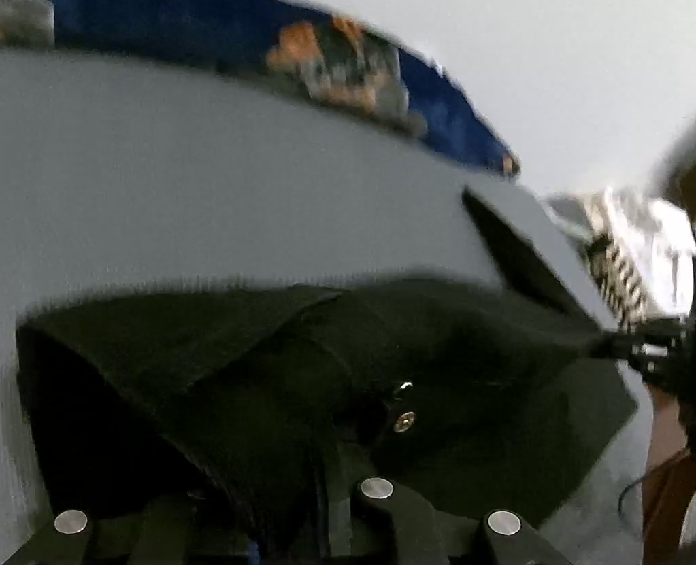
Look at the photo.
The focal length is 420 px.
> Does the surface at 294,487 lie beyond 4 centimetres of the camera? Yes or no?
Yes.
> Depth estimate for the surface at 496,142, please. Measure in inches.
Maybe 31.7 inches.
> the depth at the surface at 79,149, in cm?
It's roughly 27.0 centimetres from the lens.
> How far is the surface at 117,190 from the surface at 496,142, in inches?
Best guess: 29.8 inches.
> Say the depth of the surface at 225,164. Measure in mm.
About 360 millimetres.
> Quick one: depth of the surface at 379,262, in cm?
Close to 39.9 centimetres.
